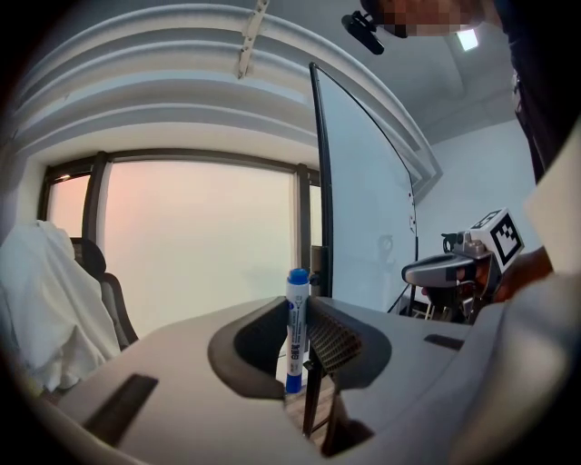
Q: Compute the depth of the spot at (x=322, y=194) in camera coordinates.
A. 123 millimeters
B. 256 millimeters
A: B
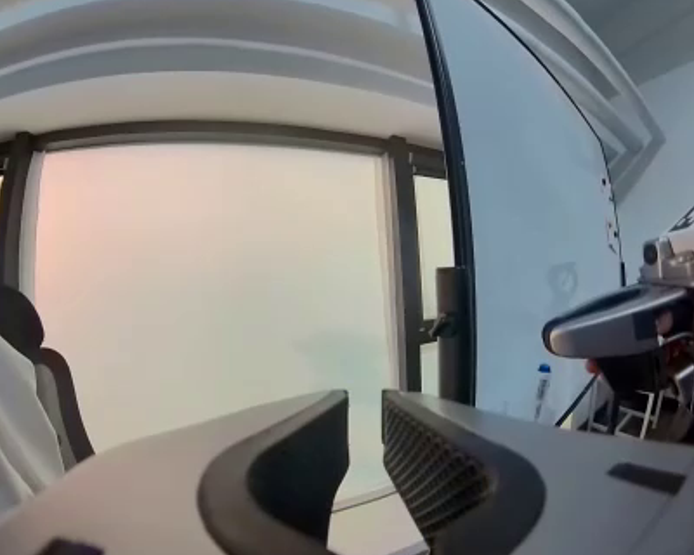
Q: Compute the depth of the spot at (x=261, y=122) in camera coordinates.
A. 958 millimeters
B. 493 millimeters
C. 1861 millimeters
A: A
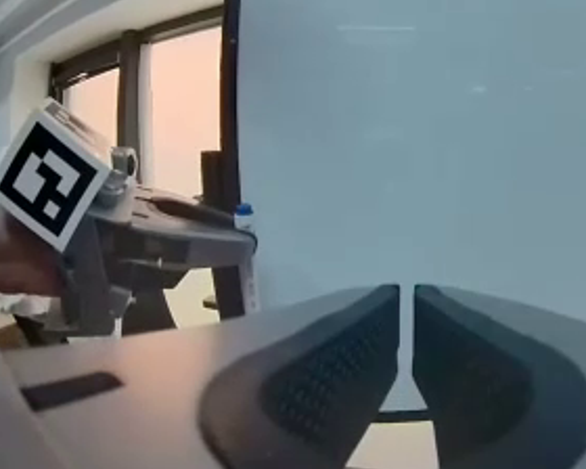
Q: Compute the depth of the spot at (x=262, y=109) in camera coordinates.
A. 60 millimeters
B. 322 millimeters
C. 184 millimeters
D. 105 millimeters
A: B
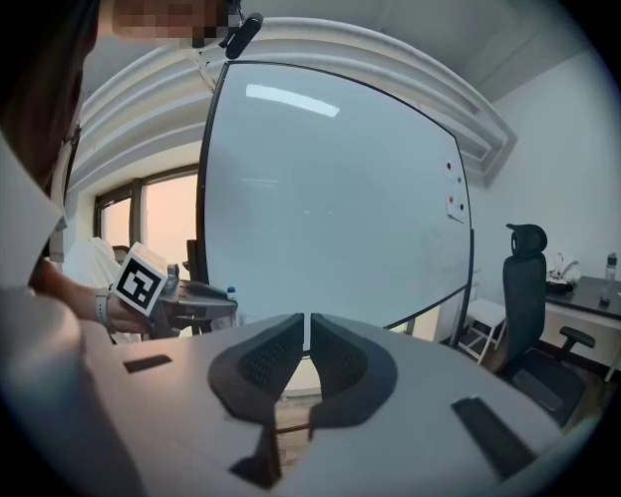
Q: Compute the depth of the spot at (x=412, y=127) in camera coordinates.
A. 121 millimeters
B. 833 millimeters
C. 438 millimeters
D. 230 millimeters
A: C
